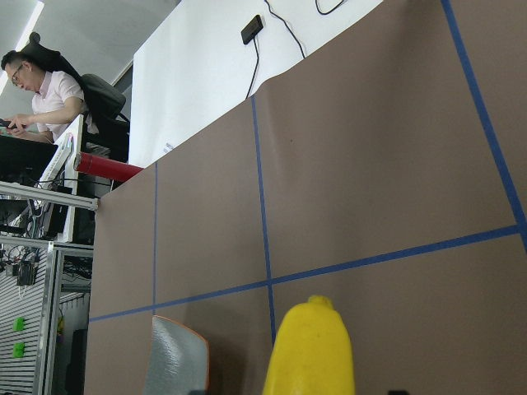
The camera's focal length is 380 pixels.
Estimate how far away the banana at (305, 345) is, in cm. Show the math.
True size ≈ 3.2 cm
Endpoints: (274, 345), (351, 345)
Size in pixels = 351 - 274 = 77 px
Depth = focal length * true size / size in pixels = 380 * 3.2 / 77 = 15.8 cm
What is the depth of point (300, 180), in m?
0.681
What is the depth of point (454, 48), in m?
0.523
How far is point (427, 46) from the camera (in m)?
0.552
